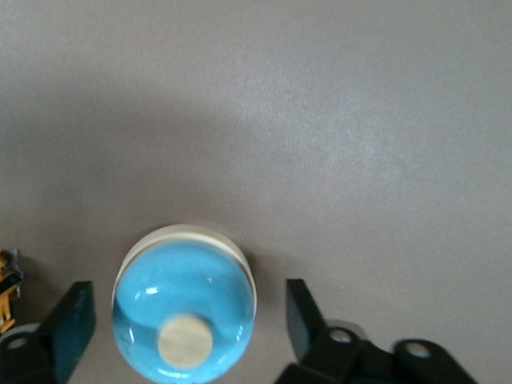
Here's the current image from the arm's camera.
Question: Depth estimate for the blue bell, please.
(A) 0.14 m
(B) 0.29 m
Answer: (A)

